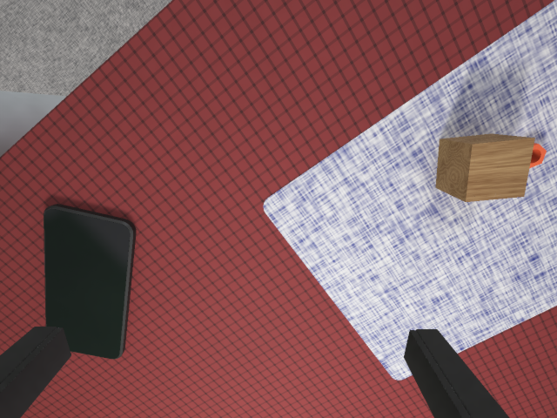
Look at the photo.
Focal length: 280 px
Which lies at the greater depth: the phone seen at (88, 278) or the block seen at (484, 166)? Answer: the phone
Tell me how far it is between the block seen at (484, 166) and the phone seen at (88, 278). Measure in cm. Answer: approx. 32.0 cm
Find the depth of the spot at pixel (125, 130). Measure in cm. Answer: approx. 21.4 cm
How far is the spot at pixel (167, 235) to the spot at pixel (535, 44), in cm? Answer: approx. 30.9 cm
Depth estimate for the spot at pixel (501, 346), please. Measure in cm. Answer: approx. 27.9 cm
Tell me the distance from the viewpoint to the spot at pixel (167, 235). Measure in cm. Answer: approx. 24.2 cm
